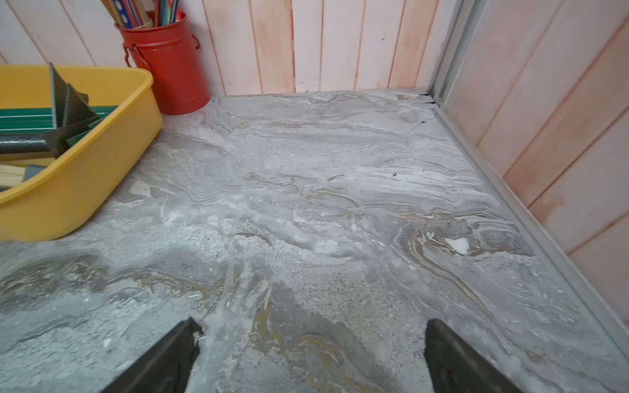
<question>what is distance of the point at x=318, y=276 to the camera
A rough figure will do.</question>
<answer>22 cm</answer>
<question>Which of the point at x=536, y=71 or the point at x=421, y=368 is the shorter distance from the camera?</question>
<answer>the point at x=421, y=368</answer>
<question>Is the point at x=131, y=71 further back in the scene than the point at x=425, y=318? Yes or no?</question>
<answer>yes</answer>
